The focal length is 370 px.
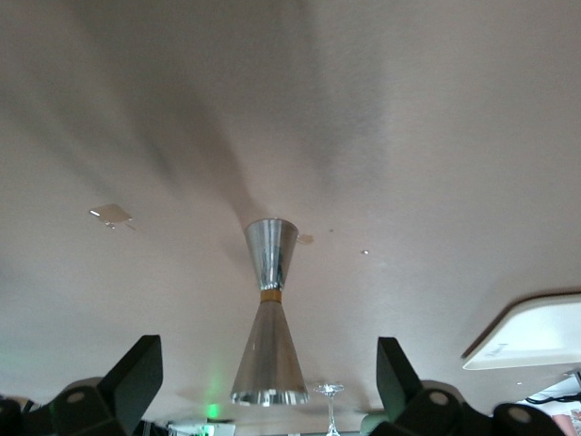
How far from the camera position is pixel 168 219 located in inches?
10.14

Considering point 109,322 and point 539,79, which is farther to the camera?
point 109,322

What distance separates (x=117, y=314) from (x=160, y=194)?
234 millimetres

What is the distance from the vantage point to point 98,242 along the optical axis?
278 mm

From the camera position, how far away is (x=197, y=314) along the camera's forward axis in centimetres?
40.9

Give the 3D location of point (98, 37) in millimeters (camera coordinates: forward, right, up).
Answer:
(149, -79, 74)

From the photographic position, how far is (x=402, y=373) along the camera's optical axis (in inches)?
4.67

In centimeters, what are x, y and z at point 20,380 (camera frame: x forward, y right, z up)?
(63.5, -47.4, -28.6)

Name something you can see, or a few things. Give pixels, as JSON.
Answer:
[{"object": "jigger", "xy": [269, 319]}]

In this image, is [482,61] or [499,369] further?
[499,369]

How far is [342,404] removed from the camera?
1.01 meters

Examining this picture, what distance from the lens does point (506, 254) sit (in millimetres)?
315

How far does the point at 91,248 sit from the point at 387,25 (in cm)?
26.0

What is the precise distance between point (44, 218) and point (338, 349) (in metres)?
0.43

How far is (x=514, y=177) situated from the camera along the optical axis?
23.0 cm

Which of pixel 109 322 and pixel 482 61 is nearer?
pixel 482 61

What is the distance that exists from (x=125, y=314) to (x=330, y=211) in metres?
0.28

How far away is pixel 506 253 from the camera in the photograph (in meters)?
0.31
